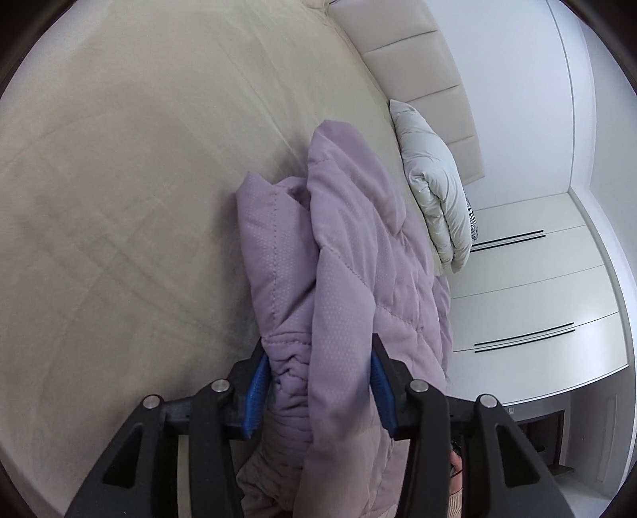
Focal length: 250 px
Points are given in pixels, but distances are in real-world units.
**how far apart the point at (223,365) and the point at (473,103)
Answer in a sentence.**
It comes to 203.3 cm.

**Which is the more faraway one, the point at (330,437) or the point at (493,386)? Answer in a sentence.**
I think the point at (493,386).

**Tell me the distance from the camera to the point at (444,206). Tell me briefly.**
Roughly 98.1 cm from the viewpoint.

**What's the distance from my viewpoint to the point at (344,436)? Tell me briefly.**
Somewhere near 8.3 cm.

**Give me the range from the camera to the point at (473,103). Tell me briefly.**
Looks like 115.6 cm.

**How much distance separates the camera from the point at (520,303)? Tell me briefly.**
About 147.3 cm from the camera.

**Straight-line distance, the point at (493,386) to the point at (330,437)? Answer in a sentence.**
It comes to 196.2 cm.

